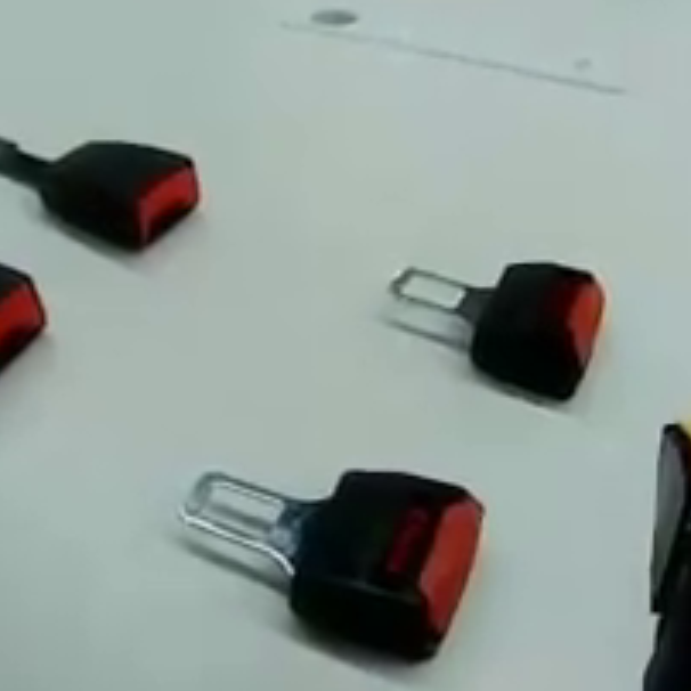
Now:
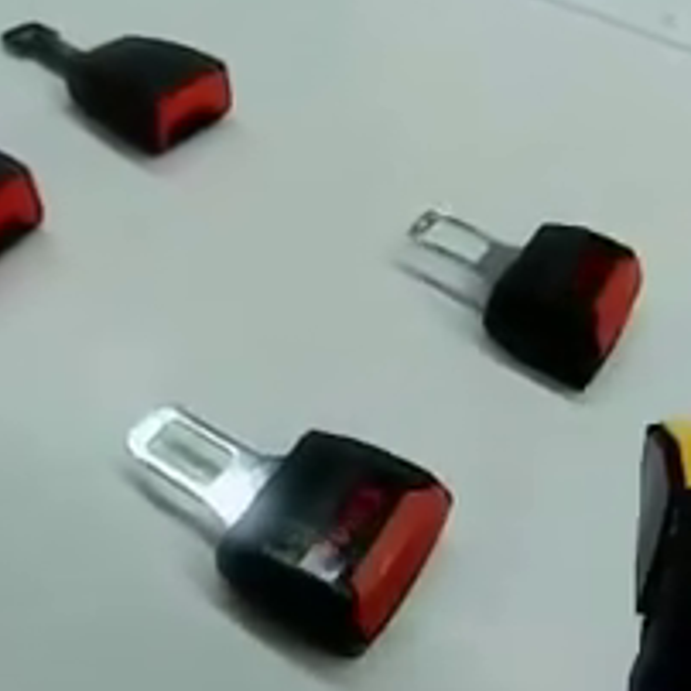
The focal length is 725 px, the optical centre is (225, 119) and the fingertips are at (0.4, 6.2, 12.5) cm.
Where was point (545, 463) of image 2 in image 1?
[551, 469]
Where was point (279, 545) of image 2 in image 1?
[344, 573]
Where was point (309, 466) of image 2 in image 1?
[355, 501]
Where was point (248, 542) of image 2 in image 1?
[313, 575]
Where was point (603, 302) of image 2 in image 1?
[574, 324]
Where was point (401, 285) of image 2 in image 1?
[390, 337]
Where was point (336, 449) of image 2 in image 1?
[376, 483]
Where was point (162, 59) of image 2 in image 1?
[129, 161]
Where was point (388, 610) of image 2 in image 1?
[449, 613]
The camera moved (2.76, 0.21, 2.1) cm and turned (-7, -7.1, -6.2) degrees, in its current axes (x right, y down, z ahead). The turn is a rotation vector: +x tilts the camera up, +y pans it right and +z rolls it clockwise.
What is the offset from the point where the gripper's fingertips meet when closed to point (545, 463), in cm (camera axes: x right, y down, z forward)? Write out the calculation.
Match in image 1: (551, 469)
Lens distortion: large, but it has little effect on this depth
With the camera's turn undone = (551, 469) rotated by (7, 7.1, 6.2) degrees = (608, 420)
Shift in x = 608 - 545 = 63 px
Pixels from centre = 608 - 225 = 383 px
Depth = (focal length × move right - pixels from centre × move ahead) / shift = (725 × 2.76 - 383 × 2.1) / 63 = (2001 - 804.3) / 63 = 1196.7 / 63 = 19.0 cm
Right of the camera ≈ 9.9 cm
Down from the camera ≈ 10.6 cm
From the fingertips = (right, down, depth) - fingertips = (9.9, 10.6, 19.0) - (0.4, 6.2, 12.5) = (9.5, 4.4, 6.5) cm
If I closed now, would that point be between the fingertips? no
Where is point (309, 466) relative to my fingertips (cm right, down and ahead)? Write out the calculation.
Match in image 1: (355, 501)
Lens distortion: large, but it has little effect on this depth
With the camera's turn undone = (355, 501) rotated by (7, 7.1, 6.2) degrees = (403, 418)
Shift in x = 403 - 309 = 94 px
Pixels from centre = 403 - 225 = 178 px
Depth = (focal length × move right - pixels from centre × move ahead) / shift = (725 × 2.76 - 178 × 2.1) / 94 = (2001 - 373.8) / 94 = 1627.2 / 94 = 17.3 cm
Right of the camera ≈ 2.2 cm
Down from the camera ≈ 9.1 cm
From the fingertips = (right, down, depth) - fingertips = (2.2, 9.1, 17.3) - (0.4, 6.2, 12.5) = (1.8, 2.9, 4.8) cm
If I closed now, would that point be between the fingertips? no
